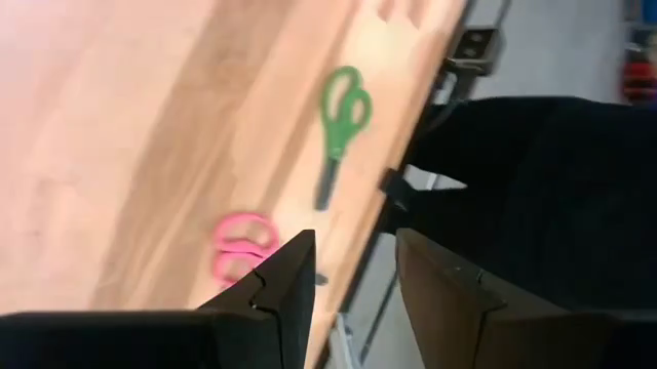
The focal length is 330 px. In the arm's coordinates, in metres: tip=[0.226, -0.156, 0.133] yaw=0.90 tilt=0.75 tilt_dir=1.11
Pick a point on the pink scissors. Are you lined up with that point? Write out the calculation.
Pink scissors: pixel (244, 246)
Where the gripper would land if lowered vertically: (195, 182)
Gap right in the image ≈ 0.034 m
Gap up in the image ≈ -0.054 m
Image right, in the arm's axes = (cos(yaw), sin(yaw)) = (cos(0.90), sin(0.90)) = (0.622, 0.783)
Image up, in the arm's axes = (-sin(yaw), cos(yaw)) = (-0.783, 0.622)
Move = gap right * image right + gap up * image up = 0.034 * (0.622, 0.783) + (-0.054) * (-0.783, 0.622) = (0.063, -0.007) m
Target = tip + move = (0.226, -0.156) + (0.063, -0.007) = (0.289, -0.163) m
Distance to move = sqrt(0.063^2 + (-0.007)^2) = 0.063 m
Lined up (within 0.02 m)? 0.063 >= 0.02, so no
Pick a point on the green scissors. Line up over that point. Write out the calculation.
Green scissors: pixel (339, 115)
Where the gripper would land if lowered vertically: (195, 182)
Gap right in the image ≈ 0.124 m
Gap up in the image ≈ 0.043 m
Image right, in the arm's axes = (cos(yaw), sin(yaw)) = (cos(0.90), sin(0.90)) = (0.622, 0.783)
Image up, in the arm's axes = (-sin(yaw), cos(yaw)) = (-0.783, 0.622)
Move = gap right * image right + gap up * image up = 0.124 * (0.622, 0.783) + 0.043 * (-0.783, 0.622) = (0.043, 0.124) m
Target = tip + move = (0.226, -0.156) + (0.043, 0.124) = (0.269, -0.032) m
Distance to move = sqrt(0.043^2 + 0.124^2) = 0.131 m
Lined up before moving (within 0.02 m)? 0.131 >= 0.02, so no
